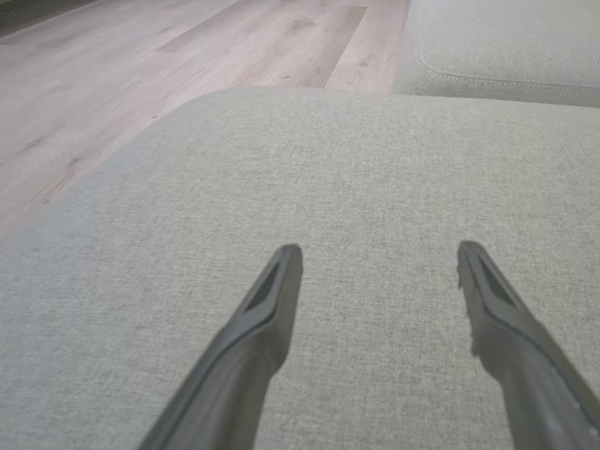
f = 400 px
Okay, point (414, 248) versus point (228, 161): which one's closer to the camera? Point (414, 248).
Pick the farther one: point (369, 282) or point (217, 182). Point (217, 182).
Guess how far point (114, 224) is from the lens. Measure in inches. Approx. 10.5 inches.
